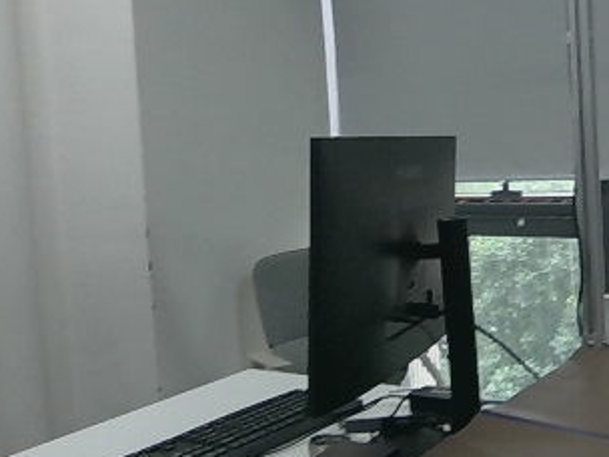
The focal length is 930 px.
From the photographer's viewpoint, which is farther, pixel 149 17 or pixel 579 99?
pixel 149 17

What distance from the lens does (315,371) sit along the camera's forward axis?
88.4 cm

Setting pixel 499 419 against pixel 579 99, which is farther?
pixel 579 99

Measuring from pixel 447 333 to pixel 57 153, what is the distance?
1469 mm

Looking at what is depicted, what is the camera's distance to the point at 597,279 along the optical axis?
1.22m

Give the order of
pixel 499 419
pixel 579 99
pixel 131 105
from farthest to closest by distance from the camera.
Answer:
pixel 131 105
pixel 579 99
pixel 499 419

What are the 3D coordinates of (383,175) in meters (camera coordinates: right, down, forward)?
(0.086, -0.058, 1.010)

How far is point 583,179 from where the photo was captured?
53.45 inches

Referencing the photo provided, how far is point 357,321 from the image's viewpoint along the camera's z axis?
95.2 centimetres

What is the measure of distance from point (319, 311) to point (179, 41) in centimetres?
145.9

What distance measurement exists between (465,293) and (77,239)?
56.08 inches

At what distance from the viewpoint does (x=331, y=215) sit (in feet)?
3.01

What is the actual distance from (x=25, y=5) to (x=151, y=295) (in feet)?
2.49

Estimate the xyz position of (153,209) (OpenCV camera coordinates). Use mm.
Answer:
(-337, -44, 2157)

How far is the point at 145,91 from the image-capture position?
7.017 ft

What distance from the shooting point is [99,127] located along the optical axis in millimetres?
2195

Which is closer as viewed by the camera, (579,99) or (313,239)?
(313,239)

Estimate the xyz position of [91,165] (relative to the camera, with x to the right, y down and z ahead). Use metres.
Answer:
(-0.486, -0.146, 2.221)

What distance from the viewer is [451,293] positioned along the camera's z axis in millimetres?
1042

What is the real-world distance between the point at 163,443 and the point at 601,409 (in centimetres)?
52.9

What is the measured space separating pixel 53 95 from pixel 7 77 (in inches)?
4.16

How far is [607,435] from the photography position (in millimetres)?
824

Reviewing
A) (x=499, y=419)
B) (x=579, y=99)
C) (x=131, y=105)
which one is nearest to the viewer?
(x=499, y=419)
